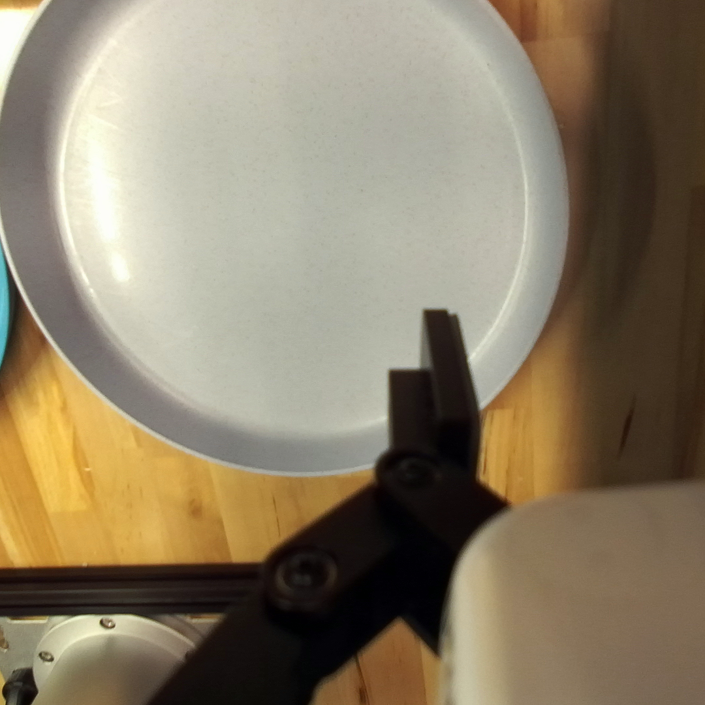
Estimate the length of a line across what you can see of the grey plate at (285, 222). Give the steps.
Real size ≈ 25.0 cm
Edge pixels: (3, 238), (566, 238)
Size in pixels = 566 - 3 = 563 px
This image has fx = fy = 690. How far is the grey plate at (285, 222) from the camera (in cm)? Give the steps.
Distance = focal length * real size / size in pixels = 690 * 25.0 / 563 = 30.6 cm
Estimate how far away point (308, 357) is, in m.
0.348
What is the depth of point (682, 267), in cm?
31.6
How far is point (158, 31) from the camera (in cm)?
29.1
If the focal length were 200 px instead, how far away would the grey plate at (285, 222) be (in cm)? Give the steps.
Distance = focal length * real size / size in pixels = 200 * 25.0 / 563 = 8.9 cm
